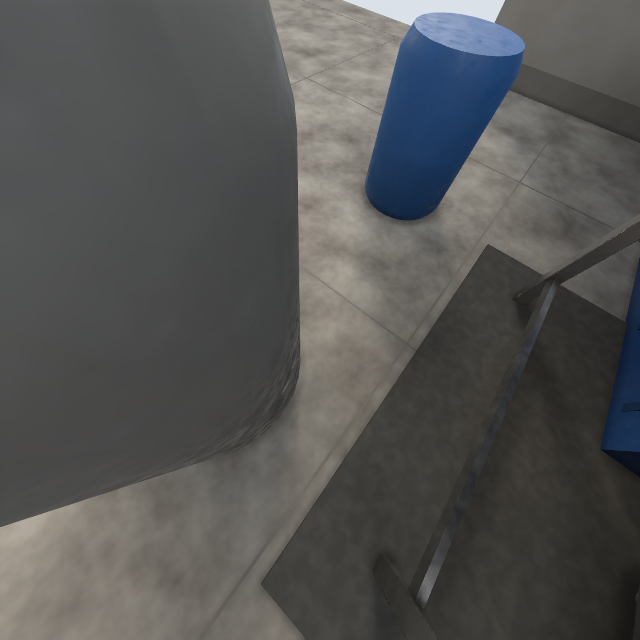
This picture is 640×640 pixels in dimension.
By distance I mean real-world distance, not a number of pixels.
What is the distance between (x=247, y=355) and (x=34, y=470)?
15.1 centimetres

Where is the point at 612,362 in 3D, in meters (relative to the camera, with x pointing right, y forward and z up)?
(1.354, 1.076, -0.197)

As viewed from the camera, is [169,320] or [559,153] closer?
[169,320]

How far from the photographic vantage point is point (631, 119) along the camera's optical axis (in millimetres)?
1974

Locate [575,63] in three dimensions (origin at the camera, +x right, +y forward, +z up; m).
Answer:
(2.159, 1.964, 2.167)

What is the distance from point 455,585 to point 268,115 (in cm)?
118.6

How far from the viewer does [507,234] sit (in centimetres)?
140.9

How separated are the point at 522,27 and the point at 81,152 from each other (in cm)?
363.2

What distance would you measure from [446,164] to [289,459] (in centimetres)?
143.7

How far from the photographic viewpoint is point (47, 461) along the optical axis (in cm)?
12.6

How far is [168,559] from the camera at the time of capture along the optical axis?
698mm

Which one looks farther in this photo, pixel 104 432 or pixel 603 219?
pixel 603 219

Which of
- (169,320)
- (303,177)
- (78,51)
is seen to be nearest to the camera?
(78,51)

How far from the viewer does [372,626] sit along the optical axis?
0.66 metres

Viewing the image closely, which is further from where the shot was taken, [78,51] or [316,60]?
[316,60]

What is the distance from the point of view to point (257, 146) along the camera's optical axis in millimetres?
146

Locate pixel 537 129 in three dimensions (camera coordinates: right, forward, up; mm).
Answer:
(1867, 1995, 1635)

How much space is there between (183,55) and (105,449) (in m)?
0.22

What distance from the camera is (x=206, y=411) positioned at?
248 millimetres

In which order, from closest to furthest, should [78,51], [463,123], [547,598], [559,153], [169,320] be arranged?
[78,51] < [169,320] < [547,598] < [463,123] < [559,153]

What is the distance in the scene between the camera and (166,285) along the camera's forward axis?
4.60 inches

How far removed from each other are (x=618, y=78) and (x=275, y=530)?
3.85 metres

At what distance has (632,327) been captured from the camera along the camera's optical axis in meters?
1.14
